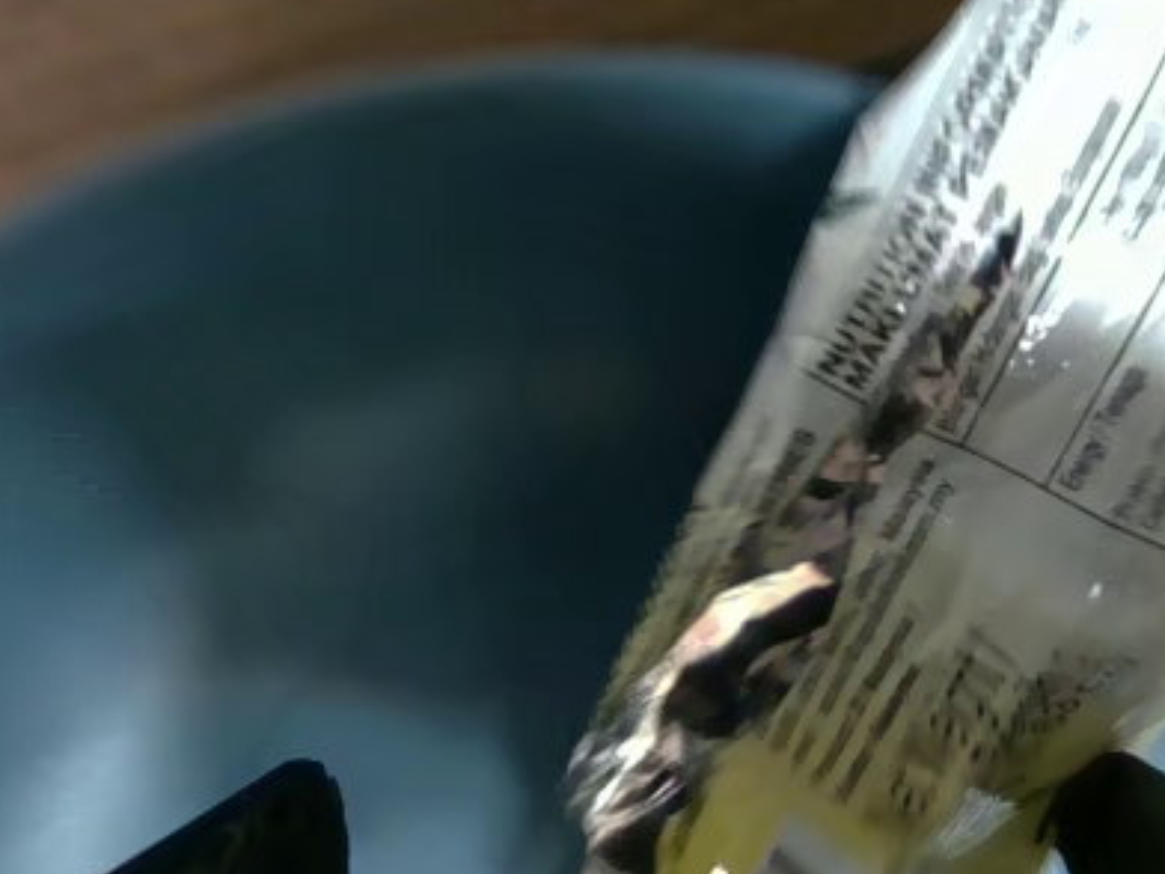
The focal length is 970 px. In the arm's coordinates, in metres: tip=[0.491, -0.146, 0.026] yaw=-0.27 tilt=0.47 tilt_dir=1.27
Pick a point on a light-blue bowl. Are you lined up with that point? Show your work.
Light-blue bowl: pixel (221, 483)
Going straight down, the gripper lands at: (690, 810)
Error right in the picture ≈ -0.056 m
Error up in the picture ≈ 0.032 m
Picture right, in the arm's axes = (cos(yaw), sin(yaw)) = (cos(-0.27), sin(-0.27)) = (0.964, -0.267)
Picture up, in the arm's axes = (-sin(yaw), cos(yaw)) = (0.267, 0.964)
Move = error right * picture right + error up * picture up = -0.056 * (0.964, -0.267) + 0.032 * (0.267, 0.964) = (-0.045, 0.046) m
Target = tip + move = (0.491, -0.146) + (-0.045, 0.046) = (0.446, -0.100) m
Length of the move = sqrt((-0.045)^2 + 0.046^2) = 0.064 m
Lined up (within 0.02 m)? 0.064 >= 0.02, so no
